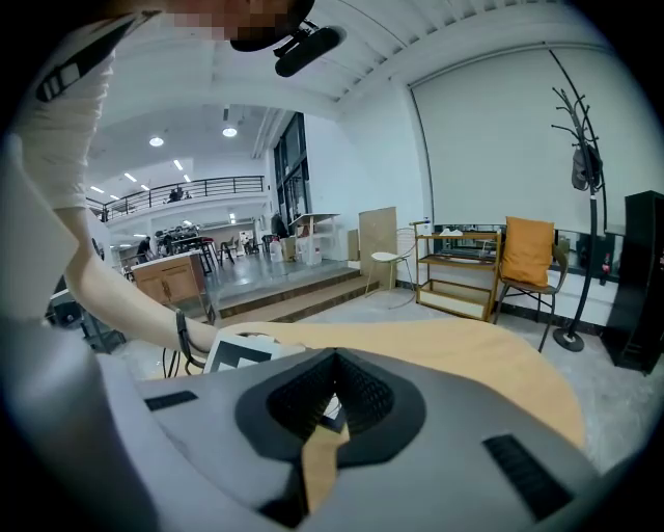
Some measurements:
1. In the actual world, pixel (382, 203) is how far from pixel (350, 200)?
0.65 meters
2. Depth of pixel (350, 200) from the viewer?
2.38 meters
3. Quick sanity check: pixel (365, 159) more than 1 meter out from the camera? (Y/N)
Y
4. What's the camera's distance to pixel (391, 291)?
1.86 meters
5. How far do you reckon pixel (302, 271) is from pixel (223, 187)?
6.90 meters
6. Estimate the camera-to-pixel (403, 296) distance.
1.70 meters
